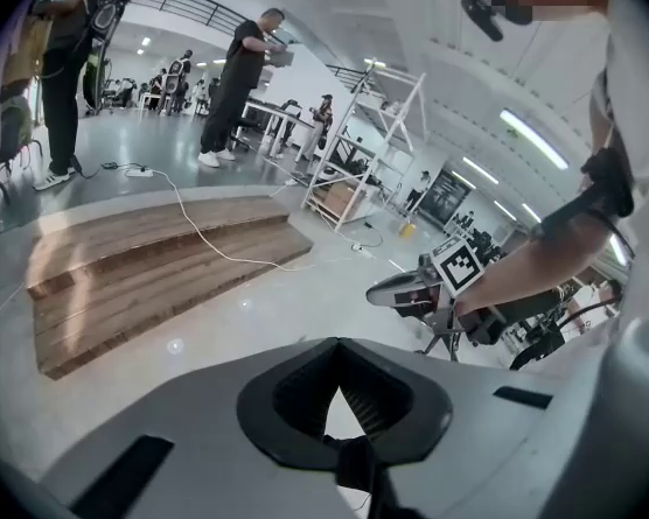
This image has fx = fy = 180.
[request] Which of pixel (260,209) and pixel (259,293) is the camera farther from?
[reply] pixel (260,209)
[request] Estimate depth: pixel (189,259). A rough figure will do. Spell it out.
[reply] seventy-six centimetres
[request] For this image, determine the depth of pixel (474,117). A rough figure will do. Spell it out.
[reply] two hundred fourteen centimetres
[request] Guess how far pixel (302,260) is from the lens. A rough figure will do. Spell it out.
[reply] one hundred thirty-one centimetres
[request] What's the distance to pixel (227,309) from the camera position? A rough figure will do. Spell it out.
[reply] seventy-eight centimetres
